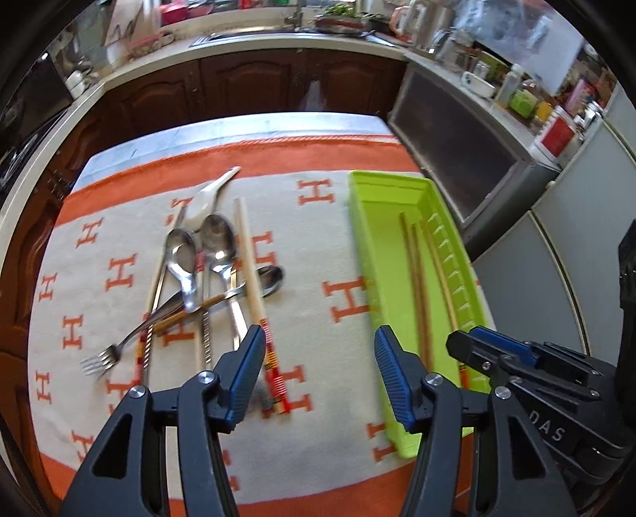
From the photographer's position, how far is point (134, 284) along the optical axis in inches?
8.77

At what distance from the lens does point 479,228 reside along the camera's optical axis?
0.59 metres

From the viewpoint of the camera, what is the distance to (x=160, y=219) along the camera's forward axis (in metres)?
0.27

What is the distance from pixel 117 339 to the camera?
19.2 centimetres

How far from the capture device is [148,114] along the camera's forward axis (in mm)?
577

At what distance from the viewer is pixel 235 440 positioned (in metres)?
0.17

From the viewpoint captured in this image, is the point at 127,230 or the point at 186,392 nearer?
the point at 186,392

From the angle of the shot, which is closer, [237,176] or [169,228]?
[169,228]

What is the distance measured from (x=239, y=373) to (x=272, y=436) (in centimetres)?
14.6

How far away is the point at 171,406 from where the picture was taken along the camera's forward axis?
0.209ft

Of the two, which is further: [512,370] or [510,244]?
[510,244]

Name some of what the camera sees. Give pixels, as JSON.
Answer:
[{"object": "pale countertop", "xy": [278, 42]}]

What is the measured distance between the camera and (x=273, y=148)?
345mm

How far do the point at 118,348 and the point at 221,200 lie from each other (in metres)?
0.22

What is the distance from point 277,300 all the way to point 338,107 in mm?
877

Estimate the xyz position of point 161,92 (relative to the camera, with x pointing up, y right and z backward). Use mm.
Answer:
(592, -517, -529)

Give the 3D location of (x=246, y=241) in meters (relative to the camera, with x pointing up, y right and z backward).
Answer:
(0.030, -0.075, -0.251)

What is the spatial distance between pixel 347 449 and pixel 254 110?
0.97m
